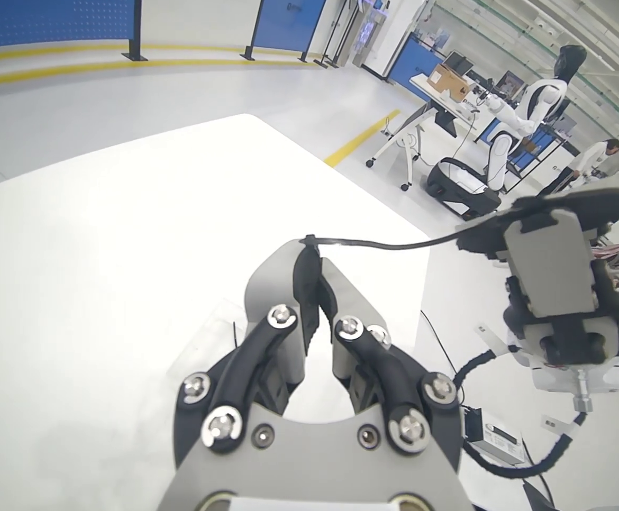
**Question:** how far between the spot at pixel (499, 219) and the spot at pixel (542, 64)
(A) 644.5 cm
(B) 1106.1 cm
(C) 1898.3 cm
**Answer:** (A) 644.5 cm

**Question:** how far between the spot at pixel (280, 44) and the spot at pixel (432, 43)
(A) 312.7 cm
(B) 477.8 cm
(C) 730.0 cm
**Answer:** (A) 312.7 cm

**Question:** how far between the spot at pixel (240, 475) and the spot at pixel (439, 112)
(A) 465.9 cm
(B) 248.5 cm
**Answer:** (B) 248.5 cm

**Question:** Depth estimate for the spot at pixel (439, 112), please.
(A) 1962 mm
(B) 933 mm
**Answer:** (A) 1962 mm

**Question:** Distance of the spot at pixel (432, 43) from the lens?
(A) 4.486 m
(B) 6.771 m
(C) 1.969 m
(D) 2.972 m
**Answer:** (A) 4.486 m

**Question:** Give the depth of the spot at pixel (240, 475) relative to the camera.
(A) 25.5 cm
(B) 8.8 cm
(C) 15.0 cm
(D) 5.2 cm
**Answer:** (D) 5.2 cm

